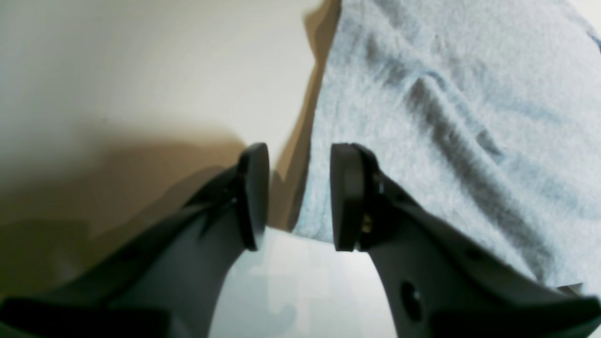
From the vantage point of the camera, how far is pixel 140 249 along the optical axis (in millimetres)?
61

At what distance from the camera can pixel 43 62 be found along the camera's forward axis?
0.126 metres

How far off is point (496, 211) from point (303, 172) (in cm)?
15.0

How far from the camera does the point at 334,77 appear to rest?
0.171 metres

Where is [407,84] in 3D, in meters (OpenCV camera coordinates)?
(0.073, -0.063, 0.182)

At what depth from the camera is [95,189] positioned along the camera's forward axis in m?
0.131

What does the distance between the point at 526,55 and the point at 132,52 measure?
30.4cm

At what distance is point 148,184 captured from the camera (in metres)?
0.137

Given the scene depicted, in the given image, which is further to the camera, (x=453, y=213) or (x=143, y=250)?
(x=453, y=213)

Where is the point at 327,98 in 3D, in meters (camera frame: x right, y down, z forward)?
(0.015, -0.048, 0.168)

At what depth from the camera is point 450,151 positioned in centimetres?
18.6

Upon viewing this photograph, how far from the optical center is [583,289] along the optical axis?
0.207 meters

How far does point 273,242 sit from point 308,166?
5.0cm

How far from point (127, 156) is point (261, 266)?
9.5 cm

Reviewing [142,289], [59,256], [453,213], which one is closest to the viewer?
[142,289]

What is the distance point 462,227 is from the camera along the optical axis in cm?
18.4

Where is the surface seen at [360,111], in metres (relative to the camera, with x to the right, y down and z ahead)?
(0.037, -0.041, 0.174)

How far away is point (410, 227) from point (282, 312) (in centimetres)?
11.1

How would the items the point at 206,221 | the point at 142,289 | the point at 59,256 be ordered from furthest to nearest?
the point at 59,256 > the point at 206,221 > the point at 142,289

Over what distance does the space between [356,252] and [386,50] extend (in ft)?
0.453

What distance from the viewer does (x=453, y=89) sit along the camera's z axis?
0.618 ft

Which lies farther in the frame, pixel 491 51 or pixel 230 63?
pixel 491 51

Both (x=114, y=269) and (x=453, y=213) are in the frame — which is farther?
(x=453, y=213)
